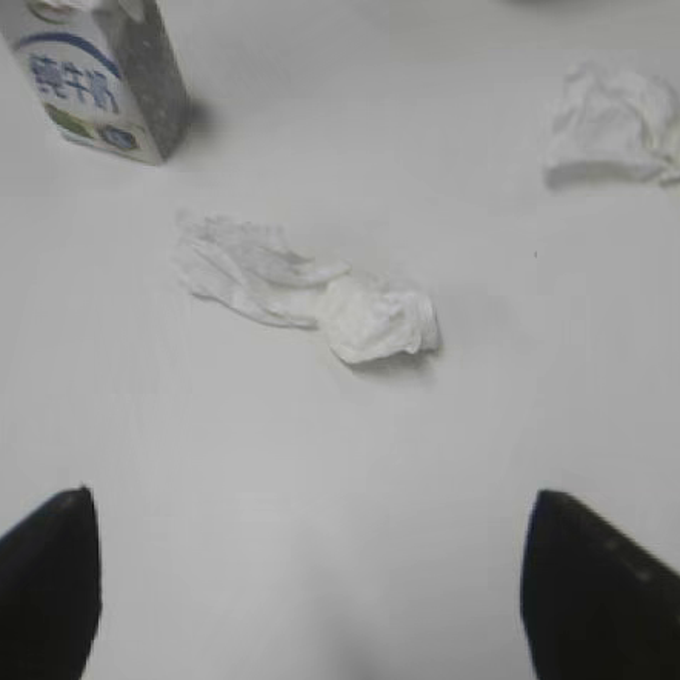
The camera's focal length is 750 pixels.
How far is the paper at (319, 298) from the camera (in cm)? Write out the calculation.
Actual size ≈ 12.8 cm
Edge pixels: (180, 239), (436, 348)
Apparent size = √((436 - 180)² + (348 - 239)²) = 278 px
Distance = focal length · actual size / apparent size = 750 · 12.8 / 278 = 34.5 cm
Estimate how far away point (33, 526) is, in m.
0.103
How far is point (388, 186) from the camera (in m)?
0.355
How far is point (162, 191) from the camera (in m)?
0.365
